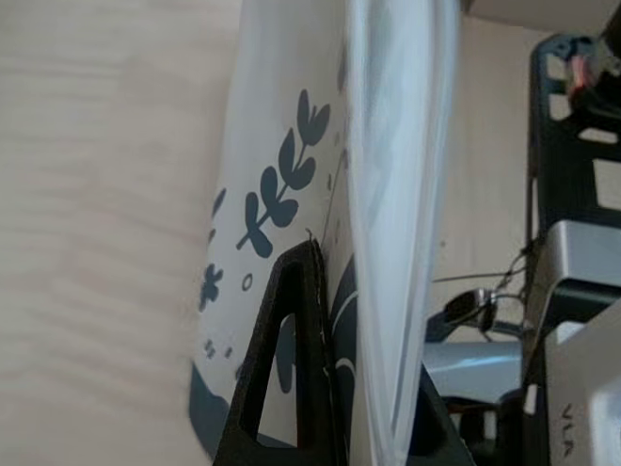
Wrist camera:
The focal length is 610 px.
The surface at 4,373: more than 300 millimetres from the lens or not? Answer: no
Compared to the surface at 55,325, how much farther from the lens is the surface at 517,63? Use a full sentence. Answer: Subtracting the depth of the surface at 55,325 from that of the surface at 517,63 gives 1329 millimetres.
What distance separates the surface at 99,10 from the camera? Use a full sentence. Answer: The surface at 99,10 lies at roughly 306 millimetres from the camera.
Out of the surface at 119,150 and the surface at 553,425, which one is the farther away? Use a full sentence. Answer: As for the surface at 119,150 and the surface at 553,425, the farther away is the surface at 553,425.
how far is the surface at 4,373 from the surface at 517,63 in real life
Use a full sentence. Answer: Going straight from the surface at 517,63 to the surface at 4,373 covers 1539 millimetres.
